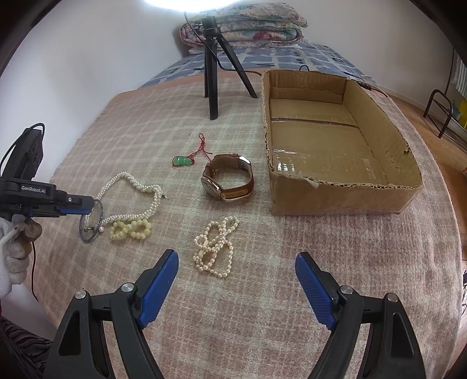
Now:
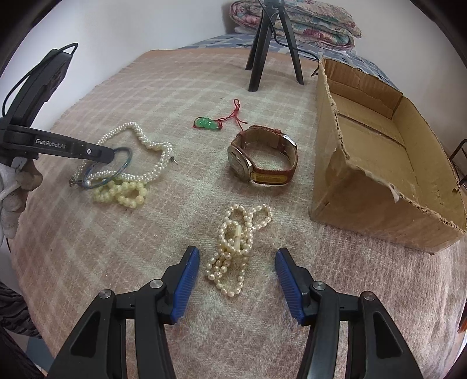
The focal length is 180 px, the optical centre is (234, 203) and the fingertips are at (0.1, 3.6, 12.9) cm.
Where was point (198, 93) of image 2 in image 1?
[170, 133]
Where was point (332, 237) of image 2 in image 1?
[293, 223]
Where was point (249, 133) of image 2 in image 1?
[214, 163]
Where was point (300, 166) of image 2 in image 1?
[258, 176]
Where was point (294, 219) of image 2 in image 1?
[260, 217]
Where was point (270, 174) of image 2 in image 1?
[234, 191]
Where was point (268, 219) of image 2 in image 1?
[236, 224]
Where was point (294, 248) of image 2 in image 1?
[264, 237]
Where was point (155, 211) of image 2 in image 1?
[161, 236]
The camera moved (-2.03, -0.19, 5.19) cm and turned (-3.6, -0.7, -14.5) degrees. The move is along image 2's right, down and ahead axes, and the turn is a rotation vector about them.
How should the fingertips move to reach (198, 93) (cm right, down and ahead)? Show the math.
In image 1: (170, 133)
Lens distortion: too large to triangulate
Estimated depth: about 22.8 cm
Right of the camera: about -5.4 cm
Down from the camera: about -16.3 cm
Offset = (right, down, depth) - fingertips = (-5.4, -16.3, 22.8) - (0.1, 3.6, 12.9) = (-5.5, -19.9, 9.9) cm
Between the fingers? no
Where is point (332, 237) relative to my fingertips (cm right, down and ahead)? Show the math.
In image 1: (293, 223)
Lens distortion: too large to triangulate
Estimated depth: about 12.2 cm
Right of the camera: about 7.5 cm
Down from the camera: about 2.6 cm
Offset = (right, down, depth) - fingertips = (7.5, 2.6, 12.2) - (0.1, 3.6, 12.9) = (7.4, -1.0, -0.7) cm
Between the fingers? no
